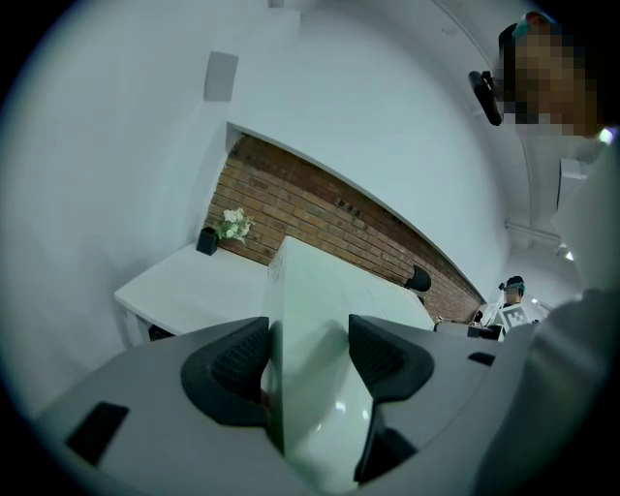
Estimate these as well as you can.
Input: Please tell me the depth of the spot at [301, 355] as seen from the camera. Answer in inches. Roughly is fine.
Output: 3 in or so.
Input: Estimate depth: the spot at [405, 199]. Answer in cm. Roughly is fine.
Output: Around 84 cm.
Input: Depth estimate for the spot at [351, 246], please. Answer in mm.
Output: 1022 mm, roughly.
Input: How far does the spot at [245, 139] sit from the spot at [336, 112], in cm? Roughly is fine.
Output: Straight line: 53 cm.
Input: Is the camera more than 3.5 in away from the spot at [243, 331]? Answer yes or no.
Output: No.
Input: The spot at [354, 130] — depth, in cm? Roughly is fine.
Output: The spot at [354, 130] sits about 66 cm away.
